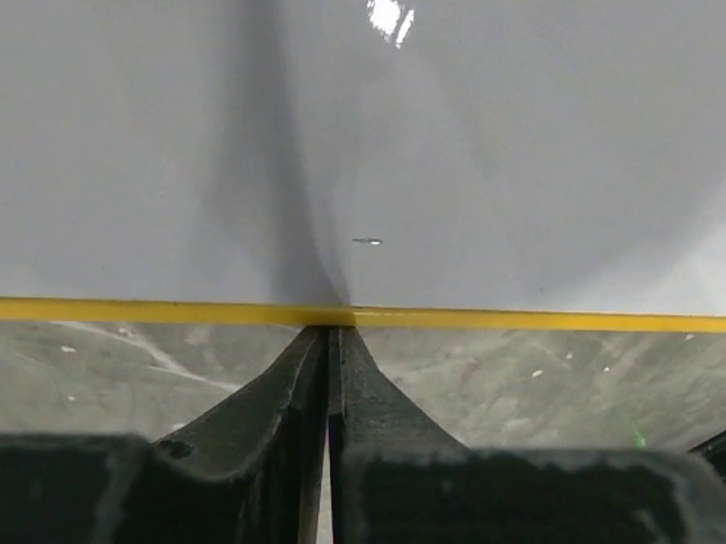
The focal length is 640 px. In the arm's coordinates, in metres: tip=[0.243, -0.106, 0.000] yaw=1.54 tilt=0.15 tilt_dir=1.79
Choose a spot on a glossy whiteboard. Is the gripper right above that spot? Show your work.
Glossy whiteboard: pixel (533, 104)
Where the gripper would land: (325, 329)
Error right in the image: about 0.035 m
Error up in the image: about 0.061 m
Image right, in the arm's axes = (cos(yaw), sin(yaw)) = (cos(1.54), sin(1.54)) = (0.031, 1.000)
Image up, in the arm's axes = (-sin(yaw), cos(yaw)) = (-1.000, 0.031)
Move = error right * image right + error up * image up = 0.035 * (0.031, 1.000) + 0.061 * (-1.000, 0.031) = (-0.060, 0.037) m
Target = tip + move = (0.243, -0.106) + (-0.060, 0.037) = (0.183, -0.069) m
Length of the move = sqrt((-0.060)^2 + 0.037^2) = 0.070 m
Lined up (within 0.02 m)? 0.070 >= 0.02, so no
